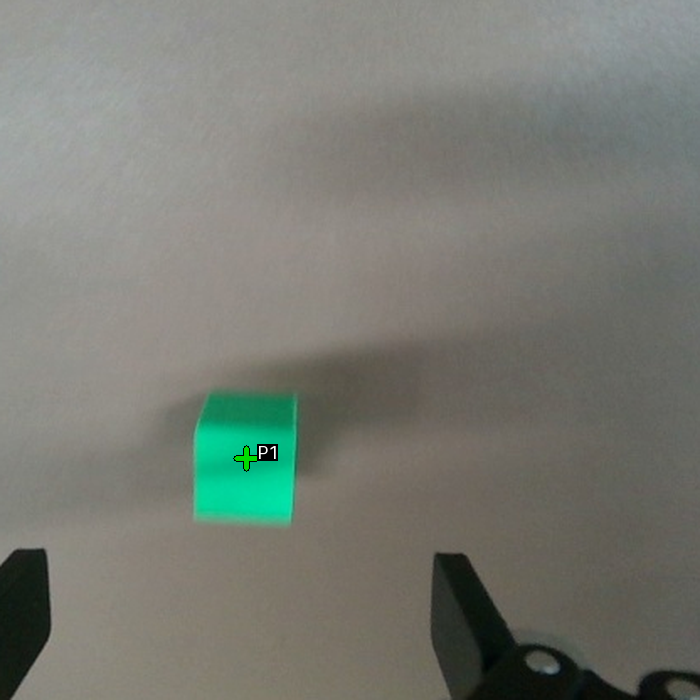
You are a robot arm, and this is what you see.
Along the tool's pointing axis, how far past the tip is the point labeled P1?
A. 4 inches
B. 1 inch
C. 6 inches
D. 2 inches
D. 2 inches
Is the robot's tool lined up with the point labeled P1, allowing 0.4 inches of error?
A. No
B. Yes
A. No
